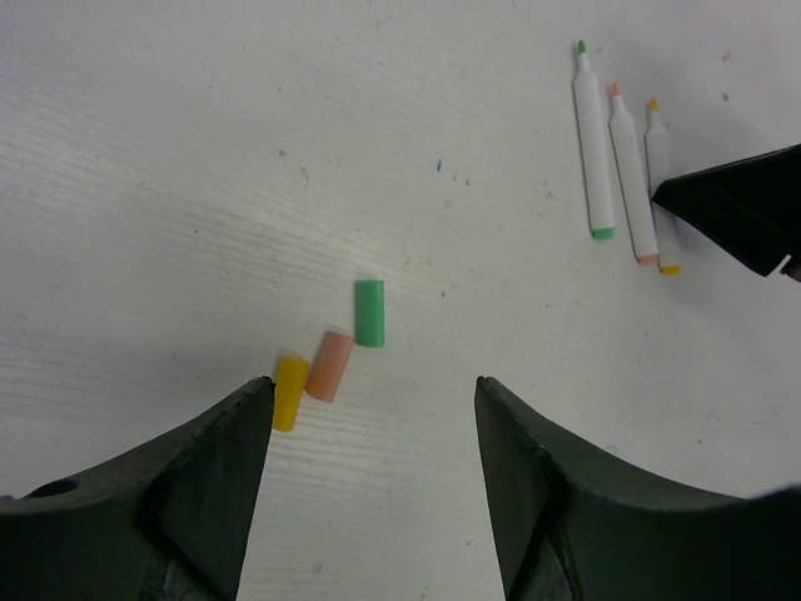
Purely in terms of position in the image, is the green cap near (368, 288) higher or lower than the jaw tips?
Higher
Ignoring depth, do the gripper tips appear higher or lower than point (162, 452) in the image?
Higher
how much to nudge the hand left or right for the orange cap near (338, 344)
Left by 2.3cm
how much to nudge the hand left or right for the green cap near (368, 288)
Left by 0.9cm
